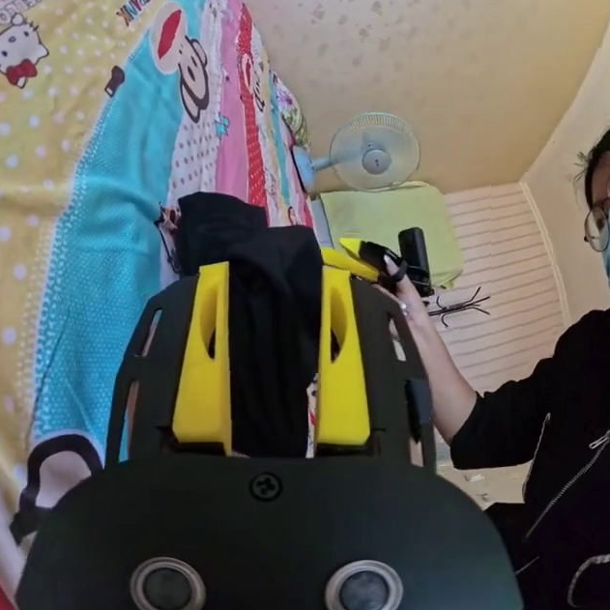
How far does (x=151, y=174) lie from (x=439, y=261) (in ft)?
8.141

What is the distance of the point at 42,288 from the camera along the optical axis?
0.102 m

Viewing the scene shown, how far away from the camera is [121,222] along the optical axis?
0.172 metres

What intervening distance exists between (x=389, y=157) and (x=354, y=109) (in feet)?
1.729

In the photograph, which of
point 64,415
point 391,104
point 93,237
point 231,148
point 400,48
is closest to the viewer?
point 64,415

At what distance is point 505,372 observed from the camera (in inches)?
94.77

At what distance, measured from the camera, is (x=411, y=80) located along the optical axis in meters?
1.228

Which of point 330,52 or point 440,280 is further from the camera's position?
point 440,280

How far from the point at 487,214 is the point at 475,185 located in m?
0.344

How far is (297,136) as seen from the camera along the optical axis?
4.262ft

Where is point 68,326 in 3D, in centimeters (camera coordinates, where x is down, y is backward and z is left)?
(1.6, -11.8, 13.3)

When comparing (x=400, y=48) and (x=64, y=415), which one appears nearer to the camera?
(x=64, y=415)

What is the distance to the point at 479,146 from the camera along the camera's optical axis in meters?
1.876

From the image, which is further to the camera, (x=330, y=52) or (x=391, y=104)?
(x=391, y=104)

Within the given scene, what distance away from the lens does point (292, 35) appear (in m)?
0.891

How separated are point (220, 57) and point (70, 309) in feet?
2.276

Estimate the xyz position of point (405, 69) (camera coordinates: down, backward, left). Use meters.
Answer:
(-1.319, -1.142, -0.624)

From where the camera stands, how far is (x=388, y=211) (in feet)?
7.617

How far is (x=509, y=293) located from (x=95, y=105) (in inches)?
128.36

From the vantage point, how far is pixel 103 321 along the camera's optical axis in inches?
5.78

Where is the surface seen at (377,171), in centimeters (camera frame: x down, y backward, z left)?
(-68.9, -130.7, -39.6)

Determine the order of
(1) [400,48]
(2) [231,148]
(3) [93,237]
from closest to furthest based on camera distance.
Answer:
(3) [93,237], (2) [231,148], (1) [400,48]

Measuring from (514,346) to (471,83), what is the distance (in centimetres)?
244.6
